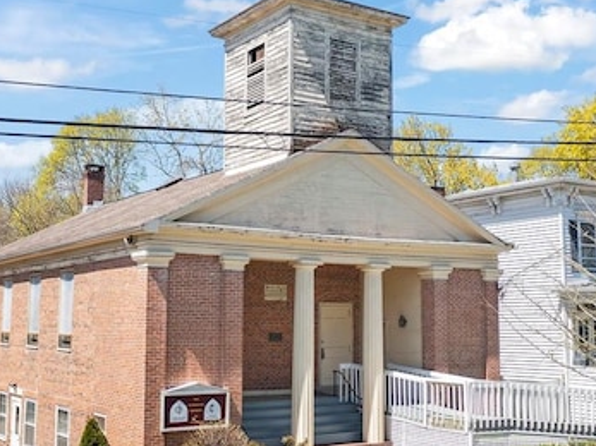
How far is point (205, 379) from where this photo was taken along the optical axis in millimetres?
16972

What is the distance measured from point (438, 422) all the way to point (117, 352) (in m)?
7.48

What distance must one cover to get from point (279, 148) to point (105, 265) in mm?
5298

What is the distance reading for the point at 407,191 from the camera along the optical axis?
2085cm

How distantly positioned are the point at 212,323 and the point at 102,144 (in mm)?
34482

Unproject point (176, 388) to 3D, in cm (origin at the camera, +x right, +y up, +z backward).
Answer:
(-255, -346, -1646)

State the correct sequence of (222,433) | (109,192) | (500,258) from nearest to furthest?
(222,433) < (500,258) < (109,192)

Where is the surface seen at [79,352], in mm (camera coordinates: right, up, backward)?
(-5376, -3194, -19325)

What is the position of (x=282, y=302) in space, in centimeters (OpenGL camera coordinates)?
(-43, -217, -2154)

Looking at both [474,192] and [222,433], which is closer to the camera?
[222,433]

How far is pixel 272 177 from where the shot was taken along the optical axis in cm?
1863

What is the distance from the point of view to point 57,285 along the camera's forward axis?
69.5 ft

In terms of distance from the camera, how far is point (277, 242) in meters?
18.5

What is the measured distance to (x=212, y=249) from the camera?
1746 centimetres

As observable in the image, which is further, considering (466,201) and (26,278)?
(466,201)

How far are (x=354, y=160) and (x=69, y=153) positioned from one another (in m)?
34.0

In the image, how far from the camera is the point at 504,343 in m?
28.8

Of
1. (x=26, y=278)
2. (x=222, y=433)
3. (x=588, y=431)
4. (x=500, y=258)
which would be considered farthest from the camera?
(x=500, y=258)

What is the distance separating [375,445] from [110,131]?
33.1m

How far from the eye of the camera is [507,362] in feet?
94.1

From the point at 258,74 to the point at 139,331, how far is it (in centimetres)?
842

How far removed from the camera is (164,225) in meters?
16.6
